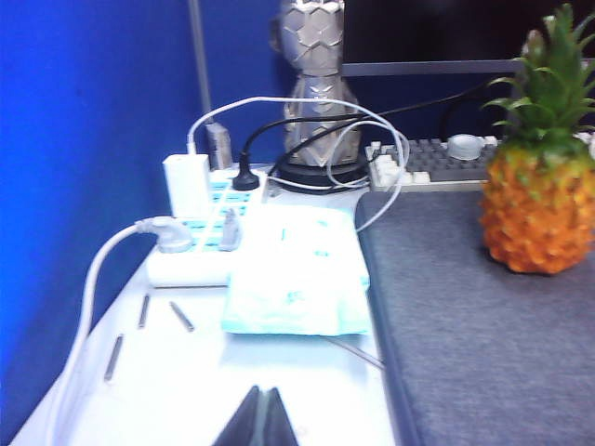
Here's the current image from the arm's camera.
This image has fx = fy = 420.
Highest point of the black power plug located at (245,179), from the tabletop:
71 mm.
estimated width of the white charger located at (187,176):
46 mm.
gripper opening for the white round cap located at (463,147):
49 mm.
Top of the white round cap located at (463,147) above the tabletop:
68 mm.
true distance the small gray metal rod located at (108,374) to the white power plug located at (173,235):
138 mm.
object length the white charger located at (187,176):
72 mm.
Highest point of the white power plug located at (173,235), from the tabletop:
68 mm.
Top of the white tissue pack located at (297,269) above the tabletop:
56 mm.
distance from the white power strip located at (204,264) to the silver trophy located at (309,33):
359 mm.
